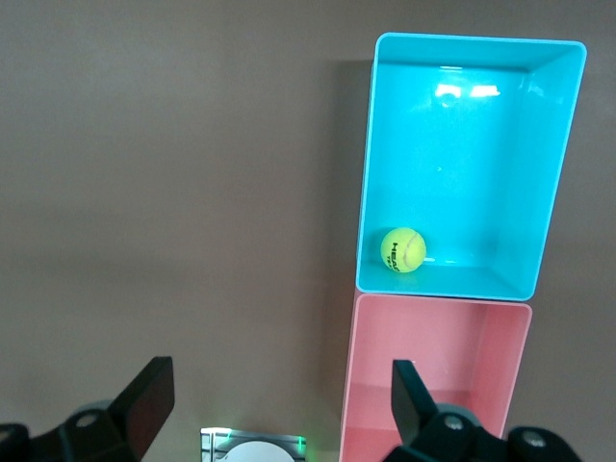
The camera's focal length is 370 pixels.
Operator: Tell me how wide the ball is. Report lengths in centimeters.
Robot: 6.6 cm
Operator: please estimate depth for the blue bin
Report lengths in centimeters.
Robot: 54.9 cm
